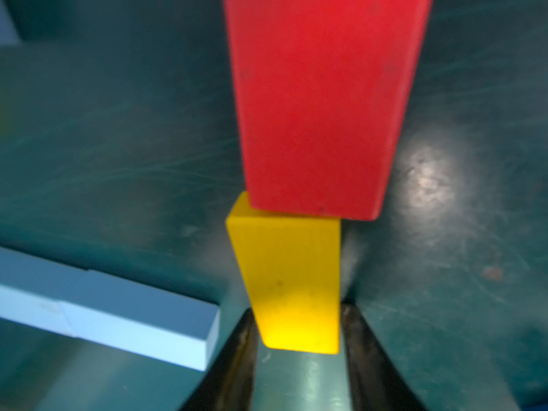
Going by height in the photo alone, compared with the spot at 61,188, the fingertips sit lower.
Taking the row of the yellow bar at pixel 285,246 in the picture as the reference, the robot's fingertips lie below it.
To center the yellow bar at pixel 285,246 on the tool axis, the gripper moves 0 in to the left and 2 in up.
